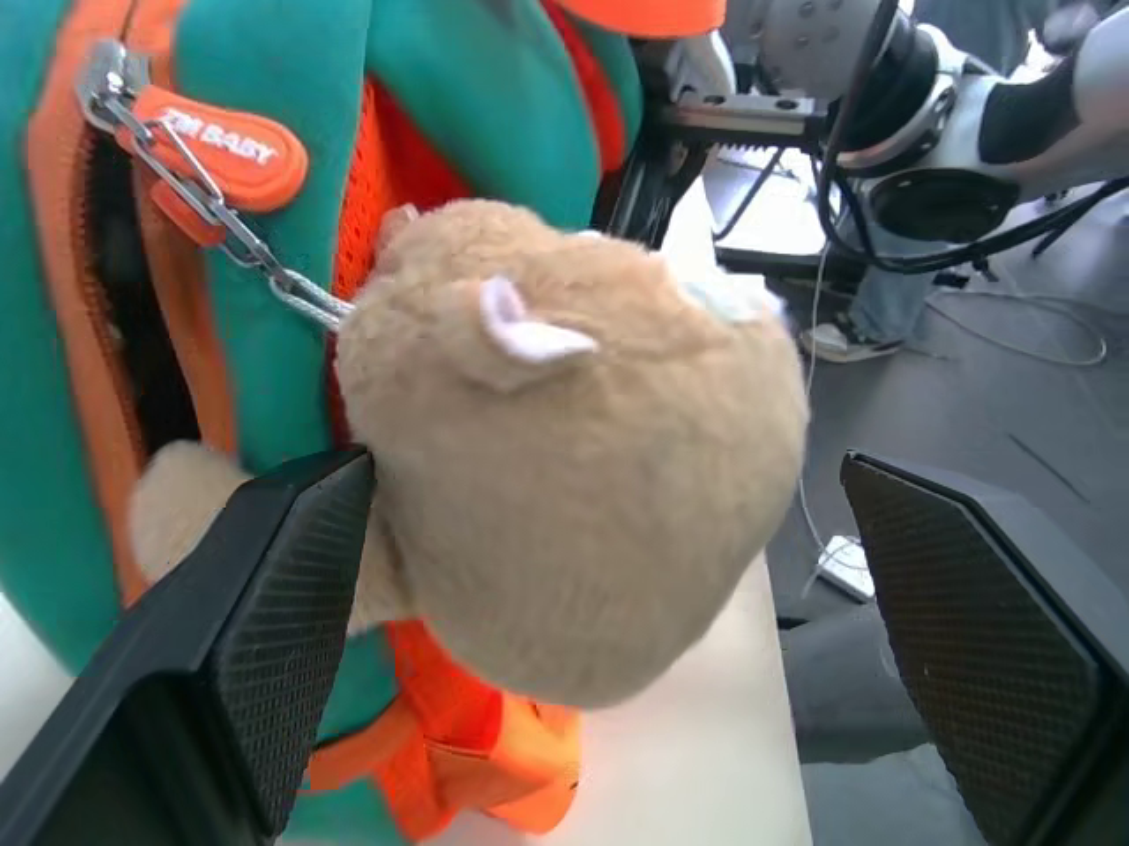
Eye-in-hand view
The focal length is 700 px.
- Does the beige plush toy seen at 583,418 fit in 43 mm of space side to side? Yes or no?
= No.
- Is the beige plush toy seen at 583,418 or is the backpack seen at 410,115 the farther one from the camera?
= backpack
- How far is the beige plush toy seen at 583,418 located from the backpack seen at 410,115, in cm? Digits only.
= 6.8
